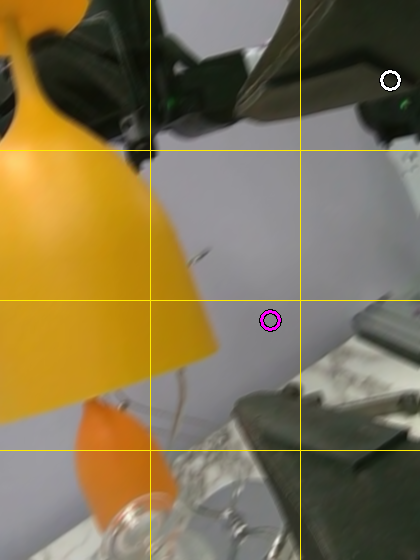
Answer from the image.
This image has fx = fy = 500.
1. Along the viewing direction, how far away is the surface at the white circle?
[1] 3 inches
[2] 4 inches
2
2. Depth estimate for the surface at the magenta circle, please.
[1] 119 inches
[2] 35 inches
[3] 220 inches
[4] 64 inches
2
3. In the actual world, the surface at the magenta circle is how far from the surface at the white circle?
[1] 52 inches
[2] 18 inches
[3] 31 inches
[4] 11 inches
3
